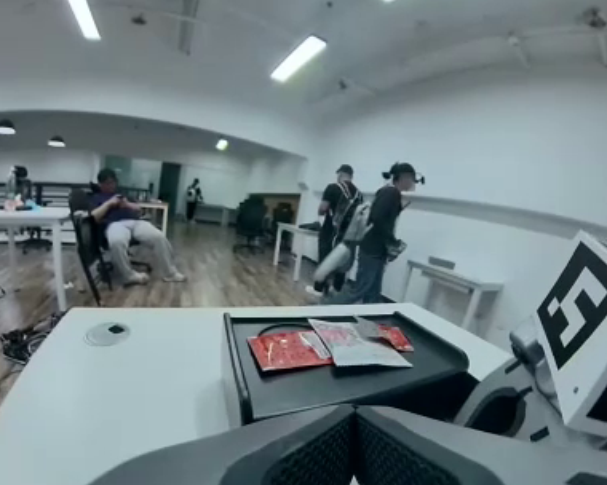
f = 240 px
Find the distance between pixel 507,96 and the camera. Use a full sentence.

Pixel 507,96 has a depth from the camera of 176 cm.

Tell me which of pixel 285,354 and pixel 527,251 sits nearer to the lens. Use a full sentence.

Of pixel 285,354 and pixel 527,251, nearest the camera position is pixel 285,354.

Please tell me the depth of pixel 286,238 as seen from the camera. Use a full sentence.

The range from the camera to pixel 286,238 is 497 cm.

How far away does pixel 393,276 sit from the point where this was shot? Use a full sentence.

The distance from the camera to pixel 393,276 is 286 cm.

Calculate the distance from pixel 507,96 to pixel 393,276. Use a full sentence.

The direct distance between pixel 507,96 and pixel 393,276 works out to 240 cm.

distance camera pixel 157,182
Use a full sentence.

The scene depth at pixel 157,182 is 472 cm.

What's the range from the camera to pixel 363,359? Use a full sentence.

Along the camera's viewing axis, pixel 363,359 is 19 cm out.

Quick check: how far is pixel 286,238 from pixel 157,182? Use a full sentence.

The estimated distance from pixel 157,182 to pixel 286,238 is 287 cm.

